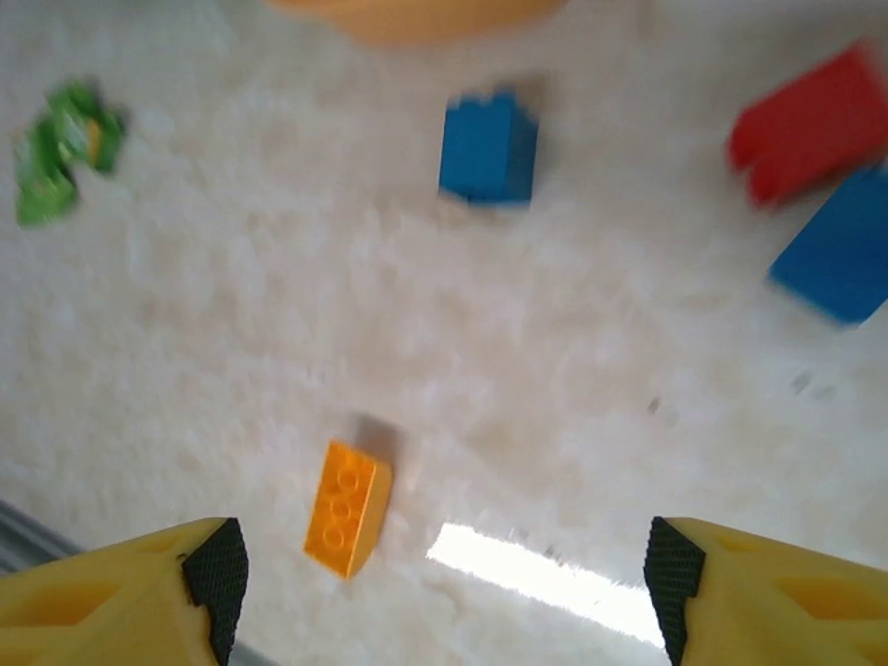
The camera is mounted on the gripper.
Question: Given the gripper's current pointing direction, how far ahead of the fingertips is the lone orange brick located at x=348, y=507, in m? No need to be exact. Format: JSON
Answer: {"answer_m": 0.14}

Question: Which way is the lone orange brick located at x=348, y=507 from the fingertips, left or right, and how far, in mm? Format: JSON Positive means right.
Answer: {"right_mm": -48}

